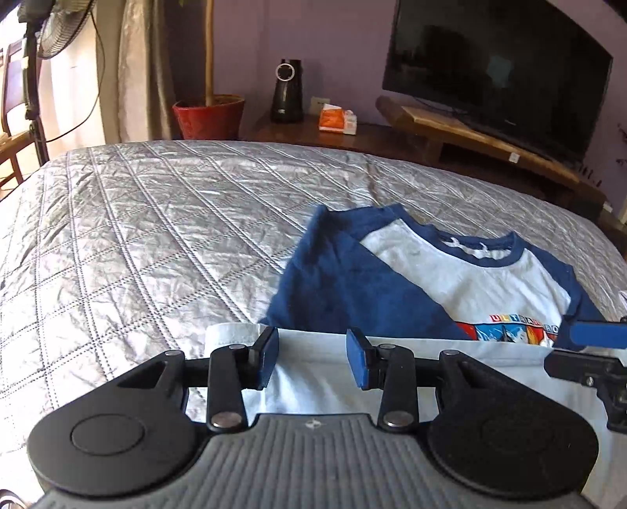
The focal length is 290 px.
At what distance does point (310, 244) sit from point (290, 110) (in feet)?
3.001

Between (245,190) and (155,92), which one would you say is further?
(155,92)

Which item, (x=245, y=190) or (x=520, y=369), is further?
(x=245, y=190)

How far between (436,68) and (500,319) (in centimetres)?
95.7

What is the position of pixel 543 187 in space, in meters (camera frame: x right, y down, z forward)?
(0.971, -0.329, 0.904)

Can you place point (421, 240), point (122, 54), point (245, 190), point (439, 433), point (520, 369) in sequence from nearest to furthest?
point (439, 433) → point (520, 369) → point (421, 240) → point (245, 190) → point (122, 54)

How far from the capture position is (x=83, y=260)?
0.213 metres

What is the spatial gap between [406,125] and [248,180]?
25.78 inches

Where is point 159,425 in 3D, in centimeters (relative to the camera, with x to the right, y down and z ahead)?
(-3.5, 3.7, 5.4)

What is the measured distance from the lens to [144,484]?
0.036 meters

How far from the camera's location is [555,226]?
377 millimetres

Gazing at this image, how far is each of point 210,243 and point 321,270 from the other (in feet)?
0.338

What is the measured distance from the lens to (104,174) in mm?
337

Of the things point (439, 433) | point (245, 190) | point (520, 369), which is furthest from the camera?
point (245, 190)

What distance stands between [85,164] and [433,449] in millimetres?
552

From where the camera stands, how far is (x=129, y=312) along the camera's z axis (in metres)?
0.182

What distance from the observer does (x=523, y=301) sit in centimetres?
22.8

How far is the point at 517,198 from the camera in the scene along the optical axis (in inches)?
16.18

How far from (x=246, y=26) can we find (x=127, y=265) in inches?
47.90

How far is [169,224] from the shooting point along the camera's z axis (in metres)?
0.266

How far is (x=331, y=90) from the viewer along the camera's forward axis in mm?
1093

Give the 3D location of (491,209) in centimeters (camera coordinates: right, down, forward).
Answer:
(26.8, -8.4, 37.0)

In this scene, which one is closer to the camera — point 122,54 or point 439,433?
point 439,433
